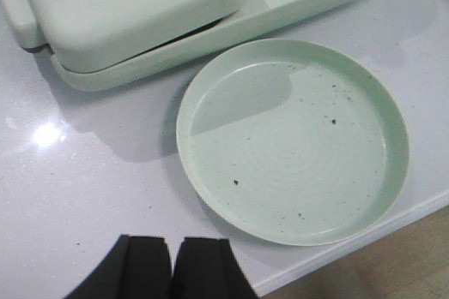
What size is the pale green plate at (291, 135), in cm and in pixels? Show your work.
True size ~ 18.7 cm
Opposite edges: (180, 112), (406, 172)
Size in the image = sqrt((406 - 180)**2 + (172 - 112)**2) = 234 px
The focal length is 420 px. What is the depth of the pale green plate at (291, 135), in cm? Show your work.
Distance from the camera = focal length * true size / size in the image = 420 * 18.7 / 234 = 33.6 cm
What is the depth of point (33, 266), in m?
0.326
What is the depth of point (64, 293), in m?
0.318
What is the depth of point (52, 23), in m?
0.296
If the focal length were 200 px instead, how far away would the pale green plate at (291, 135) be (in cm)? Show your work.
Distance from the camera = focal length * true size / size in the image = 200 * 18.7 / 234 = 16.0 cm
